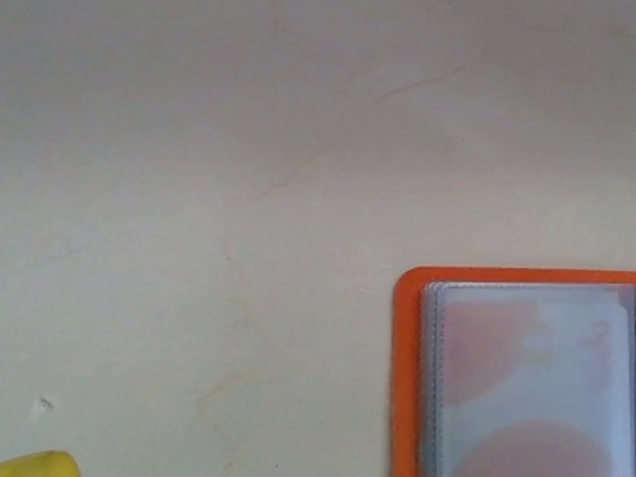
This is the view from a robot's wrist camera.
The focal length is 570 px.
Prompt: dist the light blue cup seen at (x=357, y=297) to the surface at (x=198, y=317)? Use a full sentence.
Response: There isn't a light blue cup in this view.

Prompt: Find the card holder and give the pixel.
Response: (x=537, y=429)

